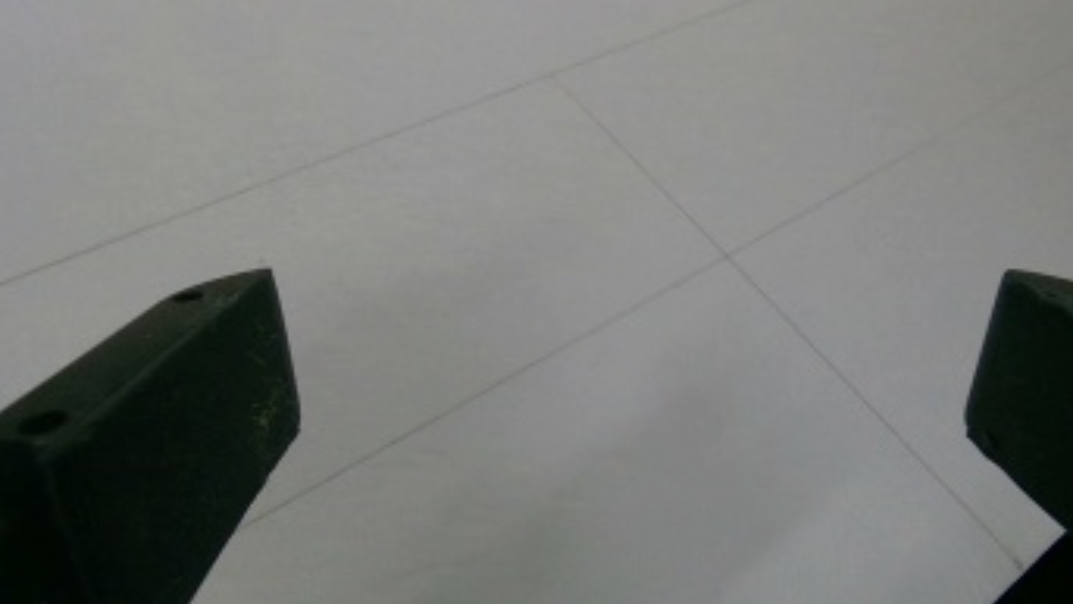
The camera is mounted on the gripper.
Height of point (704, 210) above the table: 0 cm
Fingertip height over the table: 6 cm
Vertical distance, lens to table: 15 cm
